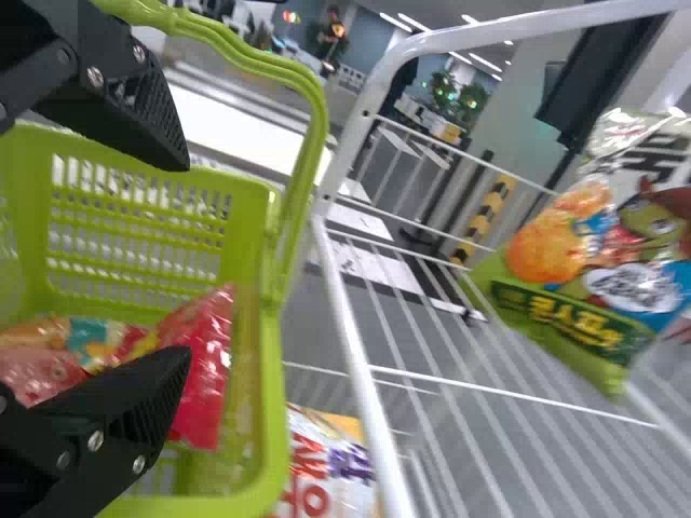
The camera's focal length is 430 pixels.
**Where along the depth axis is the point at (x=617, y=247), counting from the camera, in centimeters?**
About 31.1cm.

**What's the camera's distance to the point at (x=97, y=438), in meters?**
Somewhere near 0.098m.

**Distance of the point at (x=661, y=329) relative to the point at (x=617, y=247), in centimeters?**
I get 6.5cm.

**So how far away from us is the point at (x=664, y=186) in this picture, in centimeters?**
It's about 31.0cm away.

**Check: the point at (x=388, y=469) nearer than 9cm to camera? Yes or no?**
no

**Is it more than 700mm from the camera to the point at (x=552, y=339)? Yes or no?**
no

